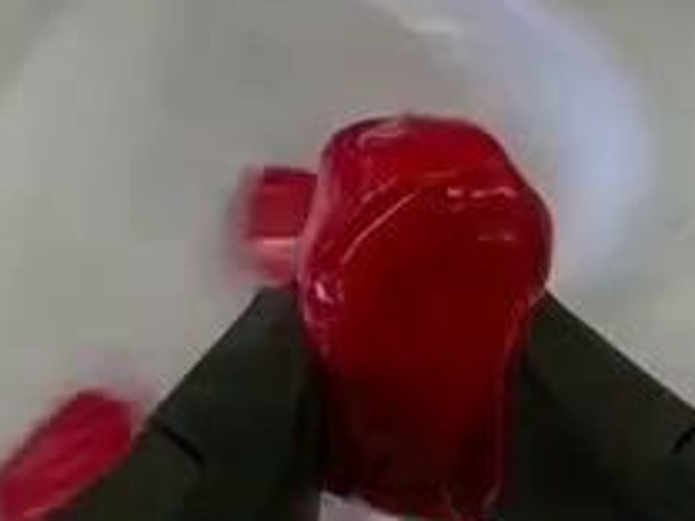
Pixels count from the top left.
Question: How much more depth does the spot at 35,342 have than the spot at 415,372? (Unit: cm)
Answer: The spot at 35,342 is 16 cm farther back.

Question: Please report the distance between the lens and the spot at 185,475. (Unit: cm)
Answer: About 7 cm.

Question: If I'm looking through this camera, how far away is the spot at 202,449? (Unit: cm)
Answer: It's 7 cm away.

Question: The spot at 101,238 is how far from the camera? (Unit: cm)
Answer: The spot at 101,238 sits about 24 cm away.

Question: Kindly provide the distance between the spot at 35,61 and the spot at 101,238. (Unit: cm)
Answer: 4 cm

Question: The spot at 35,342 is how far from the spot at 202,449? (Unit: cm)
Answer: About 18 cm.

